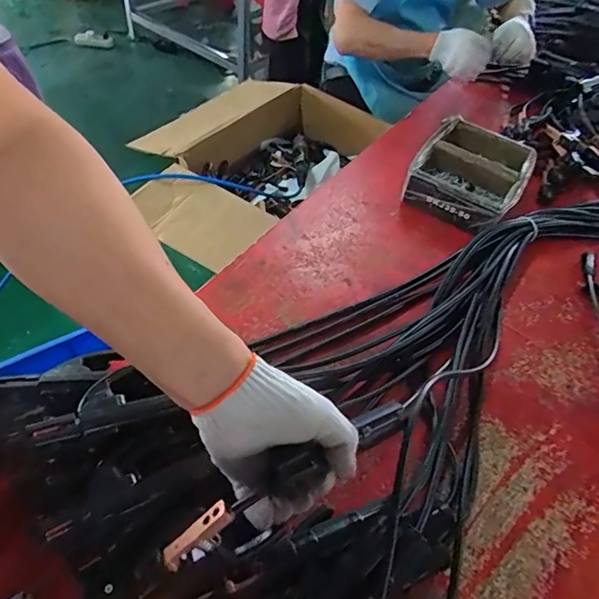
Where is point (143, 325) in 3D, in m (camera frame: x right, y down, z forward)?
(-0.112, 0.019, 0.347)

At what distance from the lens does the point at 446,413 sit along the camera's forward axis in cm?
62.3

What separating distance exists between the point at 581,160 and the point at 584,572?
76.9cm

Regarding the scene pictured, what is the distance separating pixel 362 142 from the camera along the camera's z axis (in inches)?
49.90

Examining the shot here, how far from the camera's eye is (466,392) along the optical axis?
64.3cm

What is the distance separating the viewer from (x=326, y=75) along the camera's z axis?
1392 millimetres

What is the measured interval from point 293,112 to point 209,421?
45.12 inches

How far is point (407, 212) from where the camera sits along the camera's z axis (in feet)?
2.911

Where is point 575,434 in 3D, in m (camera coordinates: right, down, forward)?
(0.358, 0.174, 0.623)

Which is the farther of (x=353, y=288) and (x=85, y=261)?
(x=353, y=288)

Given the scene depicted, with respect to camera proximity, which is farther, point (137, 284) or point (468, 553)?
point (468, 553)

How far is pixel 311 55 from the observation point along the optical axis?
82.81 inches

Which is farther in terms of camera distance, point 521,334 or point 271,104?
point 271,104

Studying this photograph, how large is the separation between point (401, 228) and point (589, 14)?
124.0 cm

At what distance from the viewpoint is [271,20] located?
2.063m

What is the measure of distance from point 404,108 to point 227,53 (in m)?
1.644

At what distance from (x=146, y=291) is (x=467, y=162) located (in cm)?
75.7

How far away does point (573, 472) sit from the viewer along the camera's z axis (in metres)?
0.590

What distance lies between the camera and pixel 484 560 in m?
0.517

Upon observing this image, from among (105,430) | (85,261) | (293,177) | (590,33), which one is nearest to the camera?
(85,261)

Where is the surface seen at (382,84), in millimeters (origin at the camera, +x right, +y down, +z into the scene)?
(226, -584, 1306)

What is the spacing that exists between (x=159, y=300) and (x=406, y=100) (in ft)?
3.833

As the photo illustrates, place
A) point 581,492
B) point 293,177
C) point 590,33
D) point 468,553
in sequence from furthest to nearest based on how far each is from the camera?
point 590,33, point 293,177, point 581,492, point 468,553
